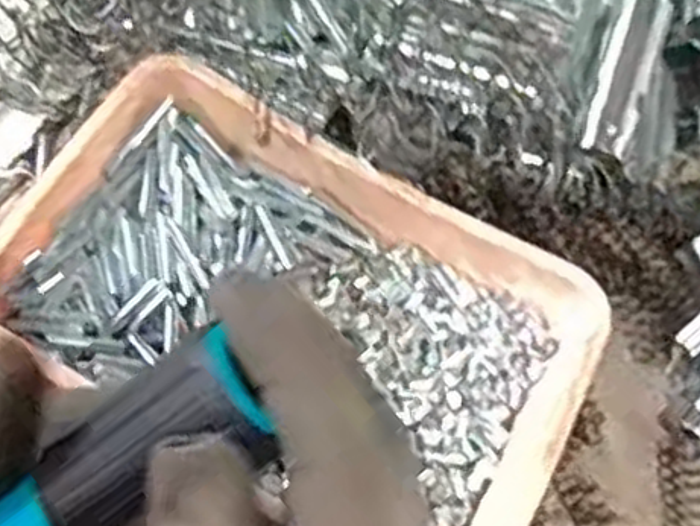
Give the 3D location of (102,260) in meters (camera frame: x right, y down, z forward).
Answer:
(-0.092, -0.001, 0.354)

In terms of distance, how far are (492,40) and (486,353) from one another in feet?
0.408

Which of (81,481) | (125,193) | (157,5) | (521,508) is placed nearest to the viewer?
(81,481)

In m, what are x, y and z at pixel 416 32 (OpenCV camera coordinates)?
(0.024, -0.091, 0.402)

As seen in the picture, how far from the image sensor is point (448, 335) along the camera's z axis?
38.6 cm

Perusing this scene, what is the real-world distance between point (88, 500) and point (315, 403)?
6.1 centimetres

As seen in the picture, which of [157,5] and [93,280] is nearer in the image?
[93,280]

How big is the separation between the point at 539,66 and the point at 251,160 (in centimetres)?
12.1

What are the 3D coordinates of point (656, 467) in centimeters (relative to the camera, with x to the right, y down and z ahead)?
(11.2, 7.7, 39.5)

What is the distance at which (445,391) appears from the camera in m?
0.374

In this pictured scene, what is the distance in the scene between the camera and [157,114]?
37.9 cm

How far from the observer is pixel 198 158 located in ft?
1.249

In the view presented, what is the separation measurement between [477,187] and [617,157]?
6.2cm

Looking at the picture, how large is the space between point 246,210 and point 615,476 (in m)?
0.170

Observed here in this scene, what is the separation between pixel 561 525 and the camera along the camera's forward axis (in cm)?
37.2

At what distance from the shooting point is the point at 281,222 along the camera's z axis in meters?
0.384

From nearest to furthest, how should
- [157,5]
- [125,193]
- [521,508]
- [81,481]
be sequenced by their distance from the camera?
1. [81,481]
2. [521,508]
3. [125,193]
4. [157,5]

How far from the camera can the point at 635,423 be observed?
40.1 centimetres

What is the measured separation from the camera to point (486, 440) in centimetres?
36.6

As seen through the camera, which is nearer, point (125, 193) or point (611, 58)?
point (125, 193)

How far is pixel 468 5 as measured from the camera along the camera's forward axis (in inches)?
15.82

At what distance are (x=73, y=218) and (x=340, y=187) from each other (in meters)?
0.102
